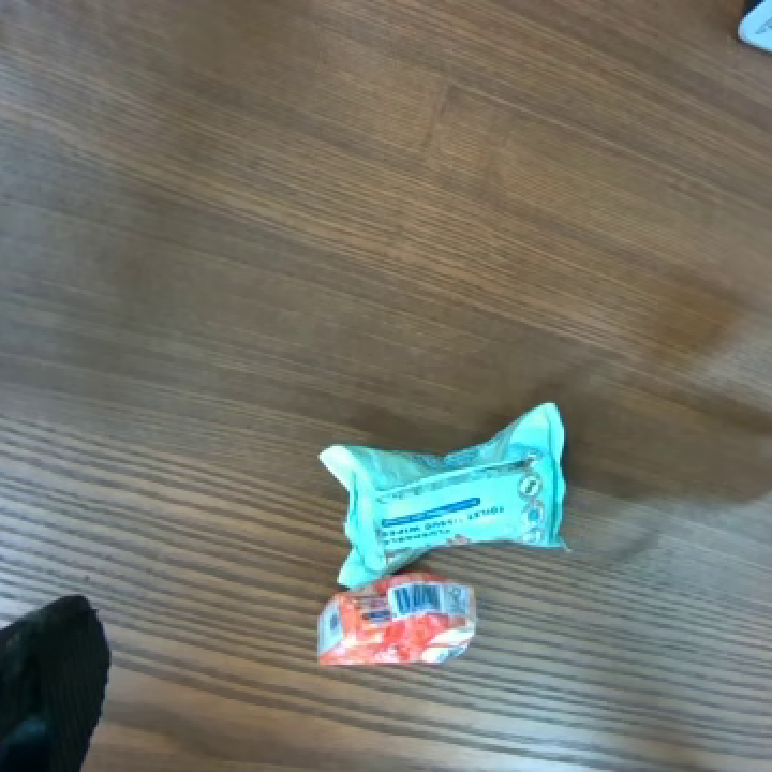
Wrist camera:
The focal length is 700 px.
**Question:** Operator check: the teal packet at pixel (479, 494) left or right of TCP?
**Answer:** From what I can see, right.

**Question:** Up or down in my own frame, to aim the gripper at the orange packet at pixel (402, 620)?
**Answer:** You'd move down.

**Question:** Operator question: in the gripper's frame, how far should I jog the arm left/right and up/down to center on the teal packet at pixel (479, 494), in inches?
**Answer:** Shift 0.5 in to the right and 4.8 in down.

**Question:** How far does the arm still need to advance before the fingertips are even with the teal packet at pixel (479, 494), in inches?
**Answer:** Roughly 8.2 in ahead of the tips.

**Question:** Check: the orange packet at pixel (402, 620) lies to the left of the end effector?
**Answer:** yes

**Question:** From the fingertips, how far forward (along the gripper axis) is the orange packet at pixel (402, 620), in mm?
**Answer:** Something like 177 mm.

